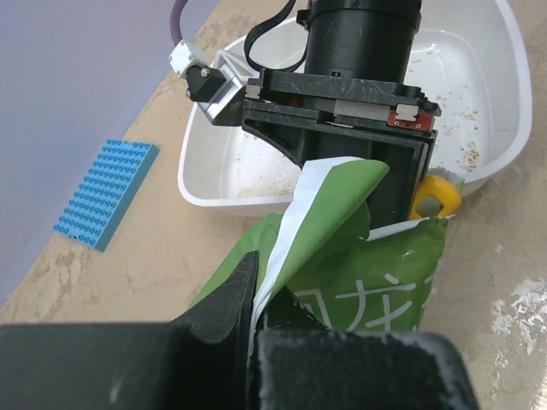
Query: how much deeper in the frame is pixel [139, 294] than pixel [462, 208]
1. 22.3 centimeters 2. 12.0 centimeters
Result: 2
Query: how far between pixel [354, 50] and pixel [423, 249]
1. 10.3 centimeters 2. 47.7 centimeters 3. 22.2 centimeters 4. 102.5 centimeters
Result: 1
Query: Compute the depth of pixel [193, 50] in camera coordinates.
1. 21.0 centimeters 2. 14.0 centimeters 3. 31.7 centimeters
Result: 1
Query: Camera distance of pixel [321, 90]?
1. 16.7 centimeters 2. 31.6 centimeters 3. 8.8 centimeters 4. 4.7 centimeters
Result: 1
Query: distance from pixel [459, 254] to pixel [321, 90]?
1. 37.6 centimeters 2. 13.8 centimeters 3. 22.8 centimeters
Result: 3
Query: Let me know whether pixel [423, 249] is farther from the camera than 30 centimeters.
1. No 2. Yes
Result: 1
